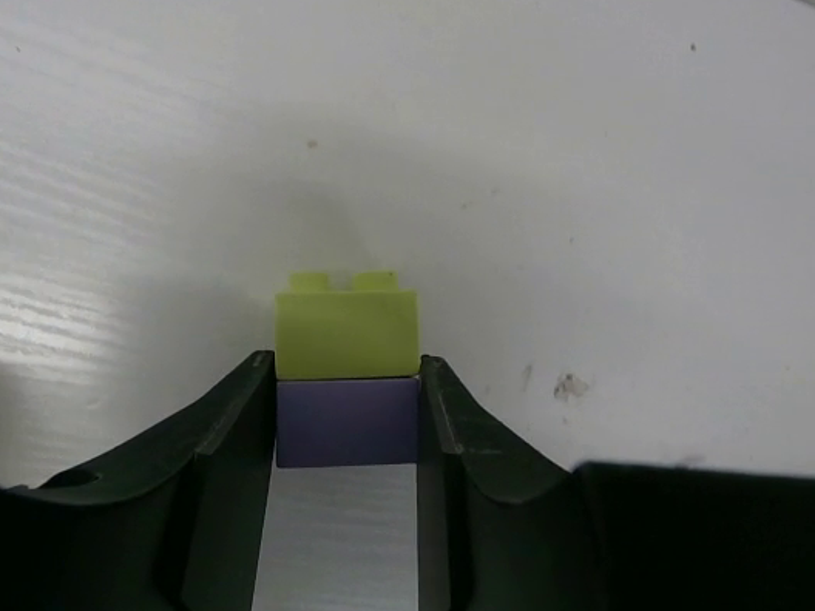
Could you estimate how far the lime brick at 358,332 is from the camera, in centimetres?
13 cm

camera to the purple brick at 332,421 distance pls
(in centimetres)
13 cm

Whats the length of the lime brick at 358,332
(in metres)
0.03 m

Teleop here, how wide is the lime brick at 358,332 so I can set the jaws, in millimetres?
19 mm

